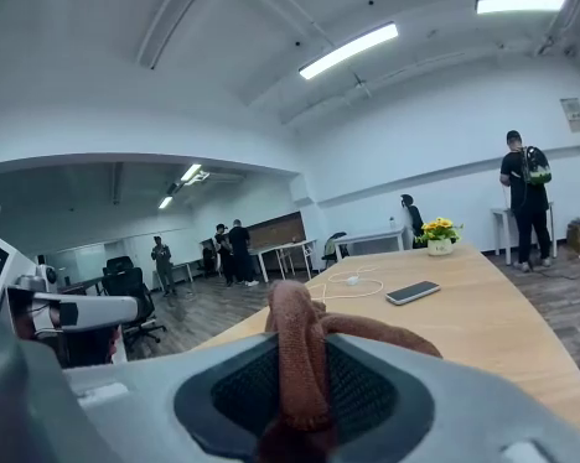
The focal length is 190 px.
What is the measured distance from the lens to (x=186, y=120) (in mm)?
1994

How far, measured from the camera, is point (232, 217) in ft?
18.118

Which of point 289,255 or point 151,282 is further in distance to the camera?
point 151,282

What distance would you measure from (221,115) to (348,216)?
8.873 feet

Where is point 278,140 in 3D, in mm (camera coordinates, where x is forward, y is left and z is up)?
(3230, 232, 1652)

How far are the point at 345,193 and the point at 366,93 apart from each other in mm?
1829

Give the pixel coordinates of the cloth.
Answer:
[304,349]

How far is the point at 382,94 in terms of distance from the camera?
255.2 cm

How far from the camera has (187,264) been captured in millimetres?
5982

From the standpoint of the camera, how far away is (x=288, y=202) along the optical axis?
421.6cm

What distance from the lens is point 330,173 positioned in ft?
11.218

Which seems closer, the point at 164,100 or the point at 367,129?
the point at 164,100

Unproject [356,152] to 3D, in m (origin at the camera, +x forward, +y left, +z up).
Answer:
(3.046, -1.147, 1.404)

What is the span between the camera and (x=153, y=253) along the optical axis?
4679 millimetres

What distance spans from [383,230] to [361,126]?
1908 millimetres

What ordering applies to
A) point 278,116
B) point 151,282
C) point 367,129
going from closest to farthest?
point 367,129 → point 278,116 → point 151,282

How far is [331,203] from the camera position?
3.603 meters

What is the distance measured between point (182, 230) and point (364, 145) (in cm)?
627.1
